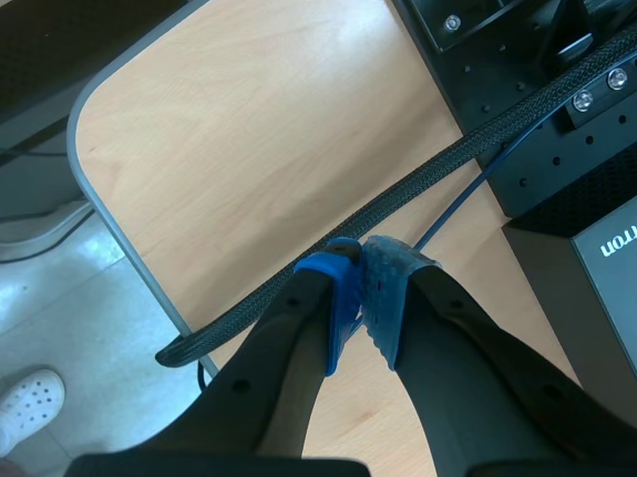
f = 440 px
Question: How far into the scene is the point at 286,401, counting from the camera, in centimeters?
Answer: It's 7 cm away.

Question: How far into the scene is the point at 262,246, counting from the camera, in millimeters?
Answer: I'd say 305 mm.

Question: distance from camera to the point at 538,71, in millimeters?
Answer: Close to 306 mm.

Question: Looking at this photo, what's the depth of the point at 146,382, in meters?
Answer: It's 1.02 m away.

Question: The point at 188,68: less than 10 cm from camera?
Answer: Nope.

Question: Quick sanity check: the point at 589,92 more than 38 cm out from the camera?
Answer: Nope.

